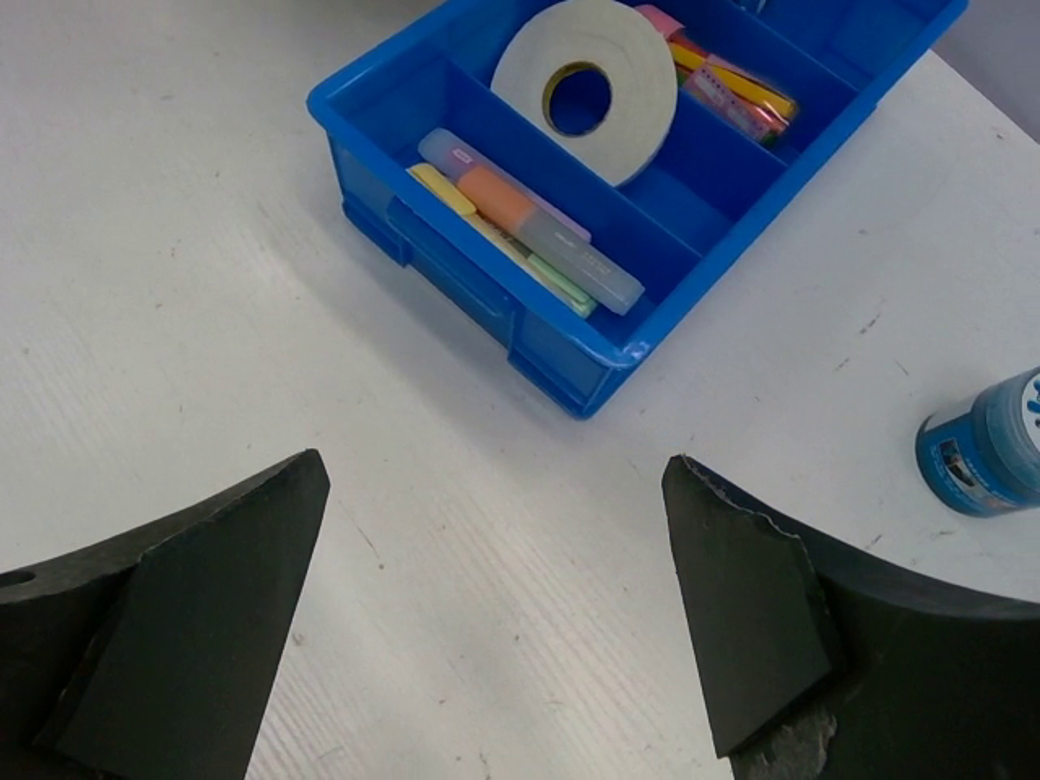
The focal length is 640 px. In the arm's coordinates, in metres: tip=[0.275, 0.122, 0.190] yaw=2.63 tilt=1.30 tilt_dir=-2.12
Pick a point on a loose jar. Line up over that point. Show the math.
Loose jar: at (992, 447)
Spot straight below the gripper: (458, 574)
Error right in the image ≈ 0.256 m
Error up in the image ≈ 0.060 m
Image right, in the arm's axes = (cos(yaw), sin(yaw)) = (cos(2.63), sin(2.63)) = (-0.872, 0.490)
Image up, in the arm's axes = (-sin(yaw), cos(yaw)) = (-0.490, -0.872)
Move = error right × image right + error up × image up = 0.256 × (-0.872, 0.490) + 0.060 × (-0.490, -0.872) = (-0.253, 0.073) m
Target = tip + move = (0.275, 0.122) + (-0.253, 0.073) = (0.022, 0.195) m
Length of the move = √((-0.253)² + 0.073²) = 0.263 m
Lined up already (within 0.02 m)? 0.263 ≥ 0.02, so no
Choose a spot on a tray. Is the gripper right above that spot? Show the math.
Tray: at (441, 262)
Spot straight below the gripper: (458, 574)
Error right in the image ≈ -0.018 m
Error up in the image ≈ 0.132 m
Image right, in the arm's axes = (cos(yaw), sin(yaw)) = (cos(2.63), sin(2.63)) = (-0.872, 0.490)
Image up, in the arm's axes = (-sin(yaw), cos(yaw)) = (-0.490, -0.872)
Move = error right × image right + error up × image up = -0.018 × (-0.872, 0.490) + 0.132 × (-0.490, -0.872) = (-0.049, -0.124) m
Target = tip + move = (0.275, 0.122) + (-0.049, -0.124) = (0.226, -0.002) m
Length of the move = √((-0.049)² + (-0.124)²) = 0.133 m
Lined up (within 0.02 m)? 0.133 ≥ 0.02, so no
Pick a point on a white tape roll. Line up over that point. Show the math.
White tape roll: at (626, 83)
Spot straight below the gripper: (458, 574)
Error right in the image ≈ 0.076 m
Error up in the image ≈ 0.255 m
Image right, in the arm's axes = (cos(yaw), sin(yaw)) = (cos(2.63), sin(2.63)) = (-0.872, 0.490)
Image up, in the arm's axes = (-sin(yaw), cos(yaw)) = (-0.490, -0.872)
Move = error right × image right + error up × image up = 0.076 × (-0.872, 0.490) + 0.255 × (-0.490, -0.872) = (-0.191, -0.185) m
Target = tip + move = (0.275, 0.122) + (-0.191, -0.185) = (0.084, -0.063) m
Length of the move = √((-0.191)² + (-0.185)²) = 0.266 m
Lined up already (within 0.02 m)? 0.266 ≥ 0.02, so no
